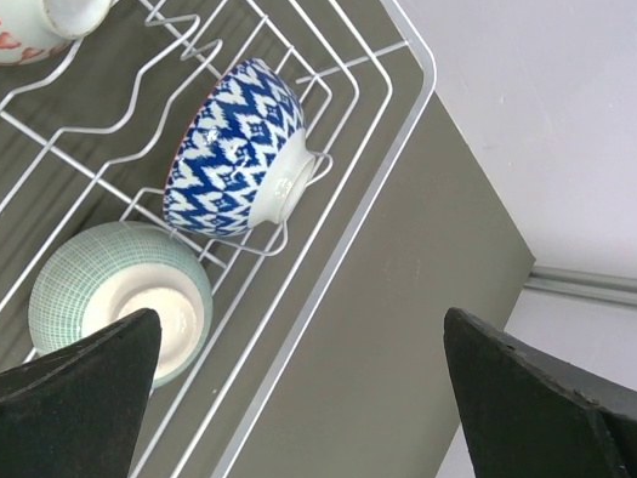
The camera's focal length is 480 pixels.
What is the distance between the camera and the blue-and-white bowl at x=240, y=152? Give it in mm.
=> 250 millimeters.
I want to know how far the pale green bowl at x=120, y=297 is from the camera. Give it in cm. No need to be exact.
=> 26 centimeters.
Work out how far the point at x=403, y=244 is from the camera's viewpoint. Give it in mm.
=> 505 millimeters.
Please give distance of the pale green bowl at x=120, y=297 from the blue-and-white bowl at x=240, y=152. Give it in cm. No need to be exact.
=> 10 centimeters.
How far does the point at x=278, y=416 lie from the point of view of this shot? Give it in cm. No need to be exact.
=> 42 centimeters.
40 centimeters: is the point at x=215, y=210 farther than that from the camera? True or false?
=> False.
